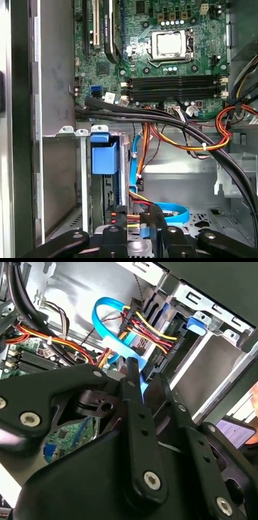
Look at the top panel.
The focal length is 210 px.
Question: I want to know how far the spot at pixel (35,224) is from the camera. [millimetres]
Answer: 201 mm

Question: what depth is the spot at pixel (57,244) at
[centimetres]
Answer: 9 cm

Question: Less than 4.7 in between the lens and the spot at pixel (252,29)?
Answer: nope

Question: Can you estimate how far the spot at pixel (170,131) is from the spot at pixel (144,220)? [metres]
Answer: 0.23 m

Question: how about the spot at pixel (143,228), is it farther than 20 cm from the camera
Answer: nope

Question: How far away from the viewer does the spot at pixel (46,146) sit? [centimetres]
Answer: 26 cm

